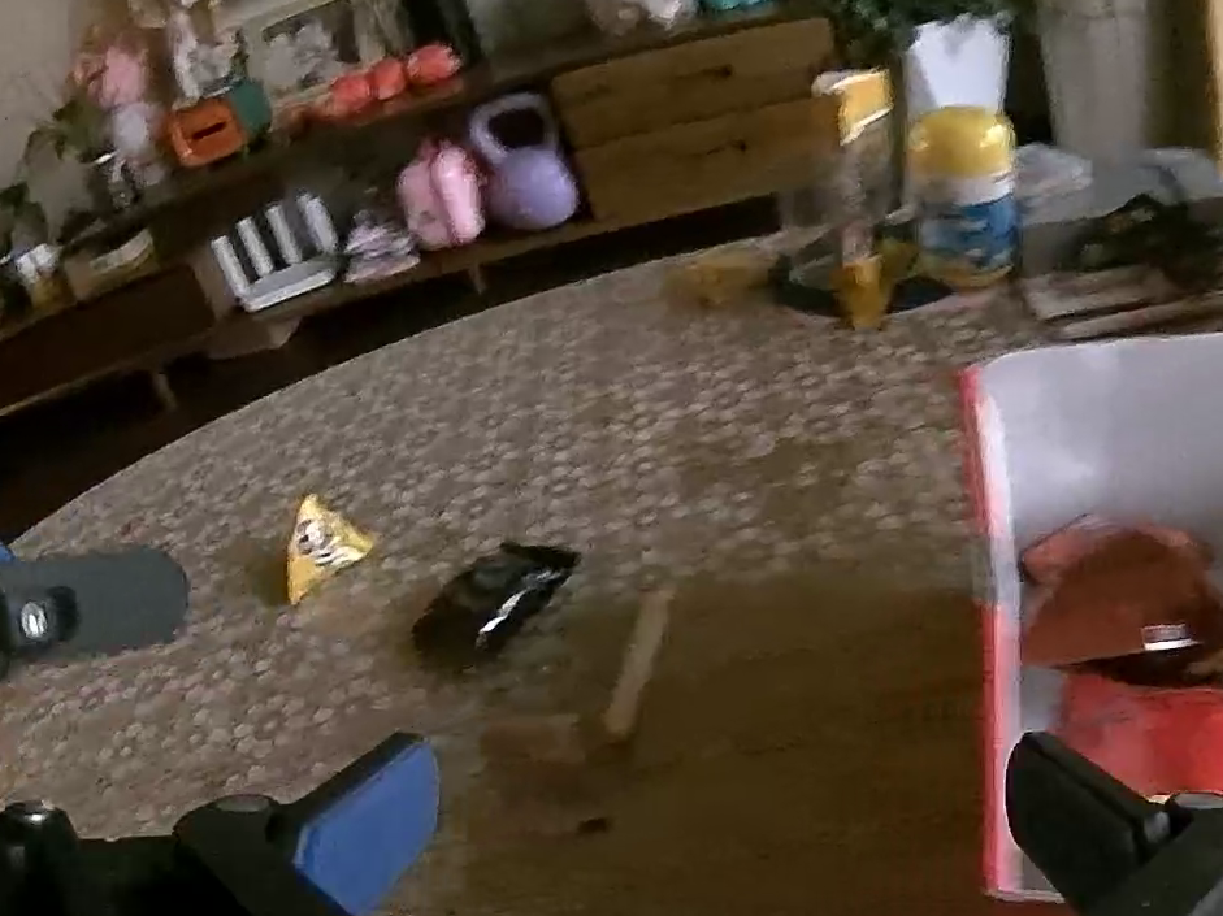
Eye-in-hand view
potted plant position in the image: (942,25)
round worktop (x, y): (605,428)
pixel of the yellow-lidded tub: (962,194)
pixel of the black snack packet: (494,603)
